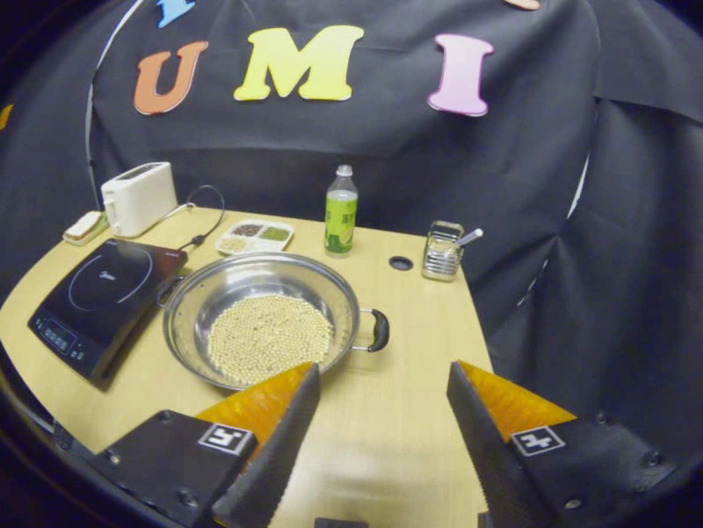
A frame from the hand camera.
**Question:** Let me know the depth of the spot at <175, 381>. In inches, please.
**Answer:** 12.4 in

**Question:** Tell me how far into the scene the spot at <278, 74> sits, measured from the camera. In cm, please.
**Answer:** 63.4 cm

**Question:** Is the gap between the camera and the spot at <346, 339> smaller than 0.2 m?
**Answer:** Nope

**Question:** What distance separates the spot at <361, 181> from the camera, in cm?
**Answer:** 82.7 cm

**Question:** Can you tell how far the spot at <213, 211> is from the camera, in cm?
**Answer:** 80.7 cm

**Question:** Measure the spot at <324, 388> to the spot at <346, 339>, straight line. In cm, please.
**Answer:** 8.5 cm

